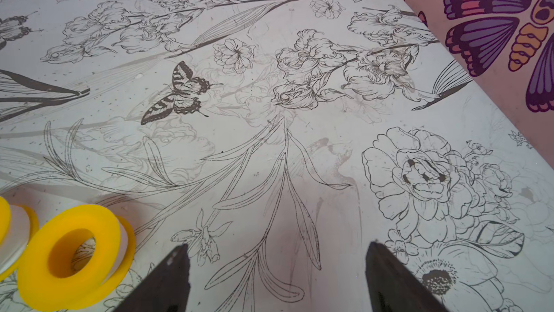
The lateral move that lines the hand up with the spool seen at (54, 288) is 14 cm left.
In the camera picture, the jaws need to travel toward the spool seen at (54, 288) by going down.
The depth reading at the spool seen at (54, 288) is 14 cm.
